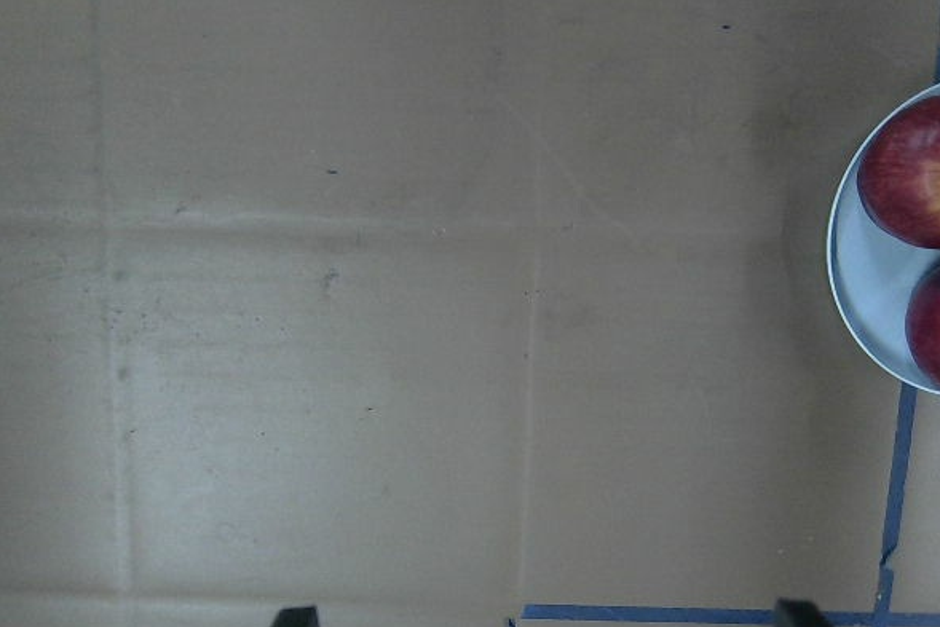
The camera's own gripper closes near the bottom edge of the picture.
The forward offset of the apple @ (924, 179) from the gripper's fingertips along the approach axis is 0.214 m.
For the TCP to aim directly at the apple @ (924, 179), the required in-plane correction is 0.199 m to the right and 0.123 m up.
